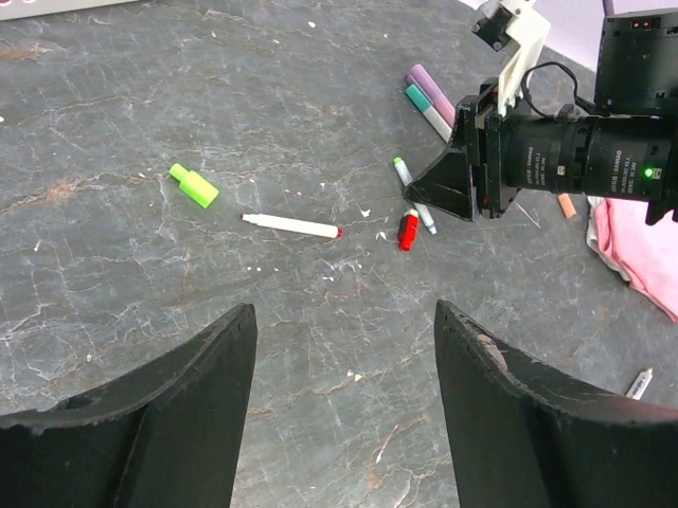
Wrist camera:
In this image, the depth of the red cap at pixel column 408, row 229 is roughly 0.41 m.
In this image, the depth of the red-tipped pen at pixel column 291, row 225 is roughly 0.36 m.
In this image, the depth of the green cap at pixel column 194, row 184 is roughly 0.32 m.
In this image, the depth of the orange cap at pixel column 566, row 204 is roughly 0.58 m.
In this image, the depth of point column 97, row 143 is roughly 0.31 m.
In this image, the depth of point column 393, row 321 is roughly 0.38 m.
